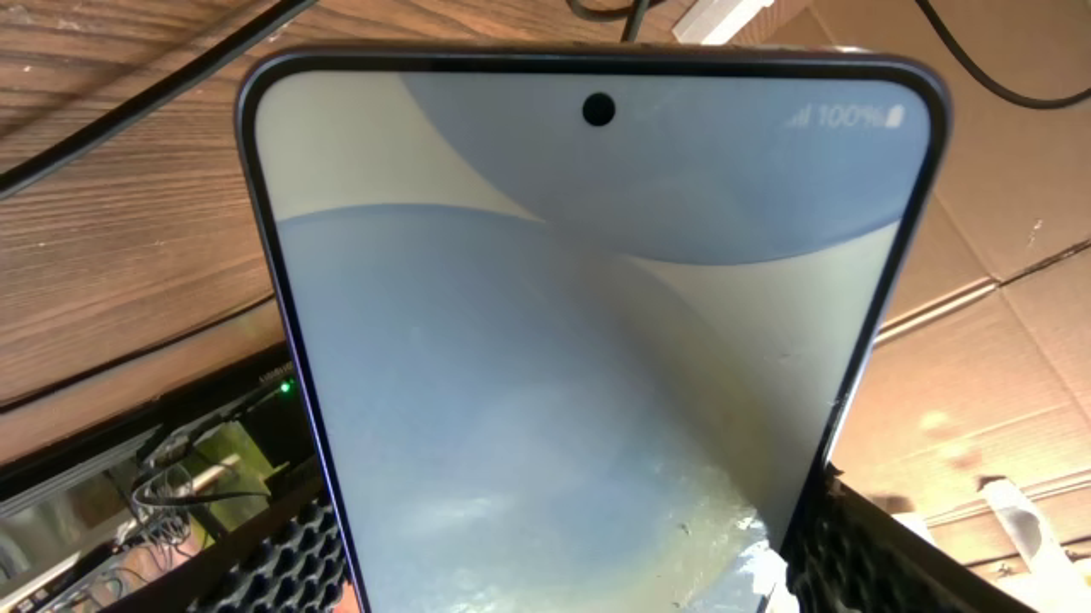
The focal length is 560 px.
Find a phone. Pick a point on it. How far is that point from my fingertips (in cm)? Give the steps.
Where the fingertips would meet: pixel (541, 503), depth ≈ 9.5 cm
Phone: pixel (588, 229), depth ≈ 6.6 cm
Forward = object depth − fingertip depth = 6.6 − 9.5 = -2.9 cm
Right of the fingertips ≈ 0.6 cm
Down from the fingertips ≈ -4.3 cm
Total distance = √(forward² + right² + down²) = √((-2.9)² + 0.6² + (-4.3)²) = 5.2 cm
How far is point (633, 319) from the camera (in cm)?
7.3
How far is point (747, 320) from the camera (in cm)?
7.2
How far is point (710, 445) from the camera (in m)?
0.08
